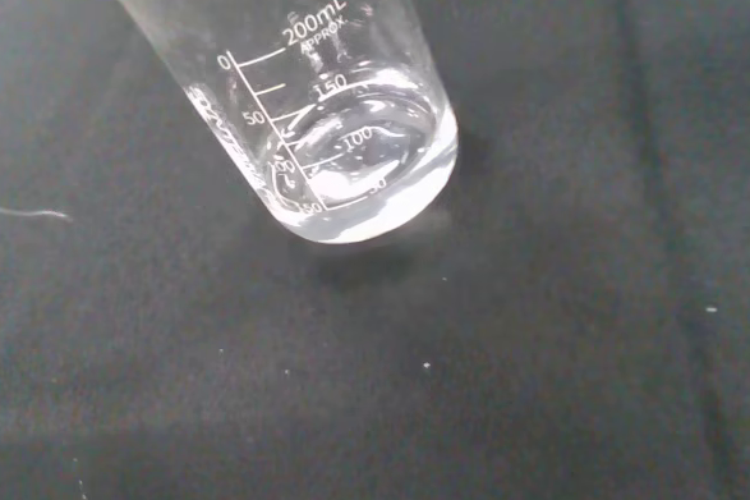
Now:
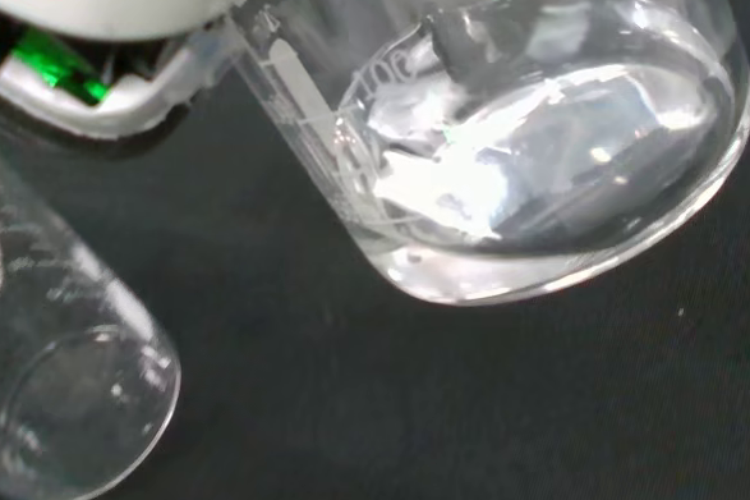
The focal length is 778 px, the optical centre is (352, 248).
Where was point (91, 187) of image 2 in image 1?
out of view
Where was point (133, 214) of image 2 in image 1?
out of view
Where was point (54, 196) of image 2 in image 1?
out of view
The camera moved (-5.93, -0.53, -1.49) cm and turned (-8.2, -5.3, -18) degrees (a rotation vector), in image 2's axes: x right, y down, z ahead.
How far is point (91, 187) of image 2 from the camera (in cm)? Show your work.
Match in image 1: out of view, so can't triangulate
Depth ~ 30.1 cm
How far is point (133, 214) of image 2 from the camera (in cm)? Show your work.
Match in image 1: out of view, so can't triangulate
Depth ~ 28.6 cm
